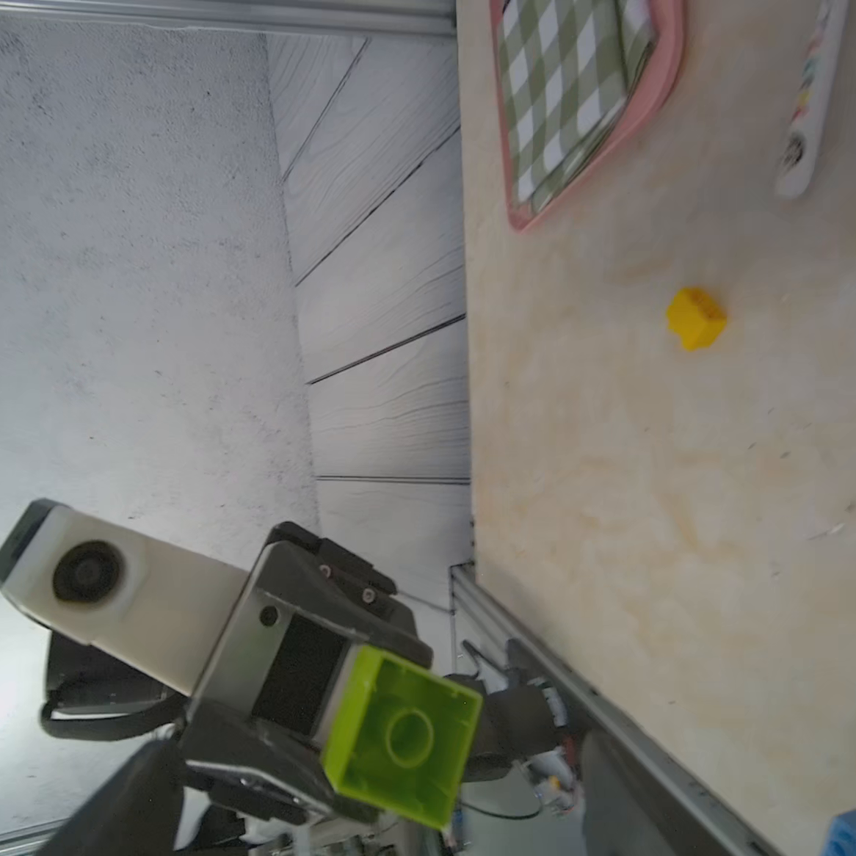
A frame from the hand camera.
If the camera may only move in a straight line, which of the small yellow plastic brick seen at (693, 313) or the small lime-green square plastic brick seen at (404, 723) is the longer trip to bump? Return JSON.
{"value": "the small yellow plastic brick"}

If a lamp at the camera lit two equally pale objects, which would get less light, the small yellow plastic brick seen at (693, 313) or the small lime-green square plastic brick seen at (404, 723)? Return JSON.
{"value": "the small yellow plastic brick"}

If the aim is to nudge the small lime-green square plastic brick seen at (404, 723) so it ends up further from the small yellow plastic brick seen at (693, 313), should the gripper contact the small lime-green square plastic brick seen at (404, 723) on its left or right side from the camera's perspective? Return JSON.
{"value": "right"}

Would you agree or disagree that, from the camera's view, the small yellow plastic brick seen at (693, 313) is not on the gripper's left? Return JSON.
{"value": "agree"}

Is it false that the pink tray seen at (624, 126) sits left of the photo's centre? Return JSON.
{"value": "yes"}

